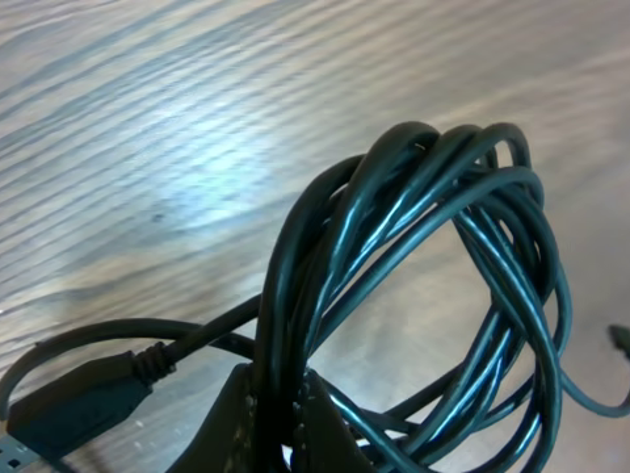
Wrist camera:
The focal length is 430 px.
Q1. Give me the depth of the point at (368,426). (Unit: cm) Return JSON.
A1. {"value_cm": 11.5}

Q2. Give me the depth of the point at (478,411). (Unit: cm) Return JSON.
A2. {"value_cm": 12.9}

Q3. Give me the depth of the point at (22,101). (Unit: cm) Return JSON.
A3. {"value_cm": 20.0}

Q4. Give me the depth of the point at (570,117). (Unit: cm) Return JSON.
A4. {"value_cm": 30.5}

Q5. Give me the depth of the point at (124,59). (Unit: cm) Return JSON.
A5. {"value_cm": 21.5}

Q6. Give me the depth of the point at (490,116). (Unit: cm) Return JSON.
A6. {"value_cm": 28.5}

